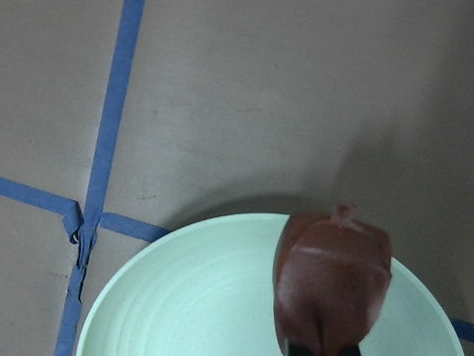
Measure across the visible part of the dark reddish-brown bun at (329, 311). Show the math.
Actual span ≈ 3.4 cm
Edge pixels: (274, 294), (372, 325)
Span in the image = sqrt((372 - 274)^2 + (325 - 294)^2) = 103 px
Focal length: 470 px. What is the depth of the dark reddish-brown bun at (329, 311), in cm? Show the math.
Depth = focal length * actual span / span in the image = 470 * 3.4 / 103 = 15.5 cm
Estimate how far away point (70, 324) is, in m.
0.262
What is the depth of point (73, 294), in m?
0.258
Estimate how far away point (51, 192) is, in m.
0.247
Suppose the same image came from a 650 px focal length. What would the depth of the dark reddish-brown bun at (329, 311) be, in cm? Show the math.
Depth = focal length * actual span / span in the image = 650 * 3.4 / 103 = 21.5 cm
